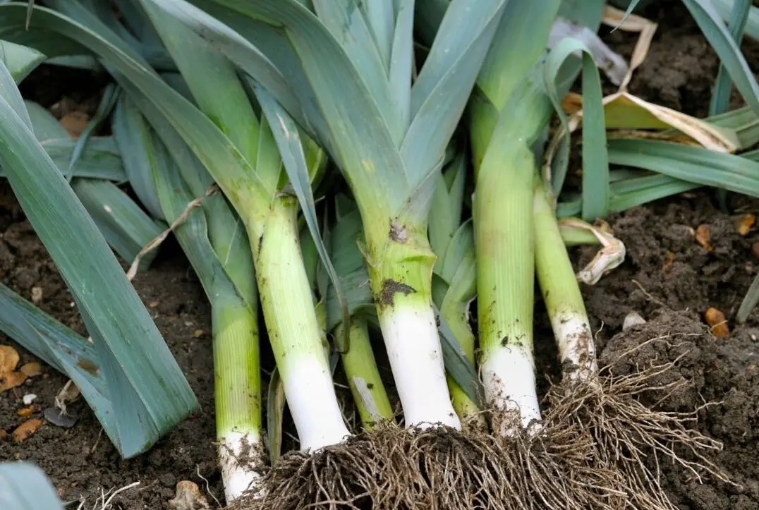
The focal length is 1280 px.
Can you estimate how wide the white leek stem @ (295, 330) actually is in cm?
3.0 centimeters
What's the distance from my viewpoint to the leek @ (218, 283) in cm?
85.5 centimeters
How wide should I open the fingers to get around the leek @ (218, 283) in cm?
3.2 centimeters
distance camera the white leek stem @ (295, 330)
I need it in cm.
80.0 centimeters
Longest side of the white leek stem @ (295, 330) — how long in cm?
15.5 centimeters
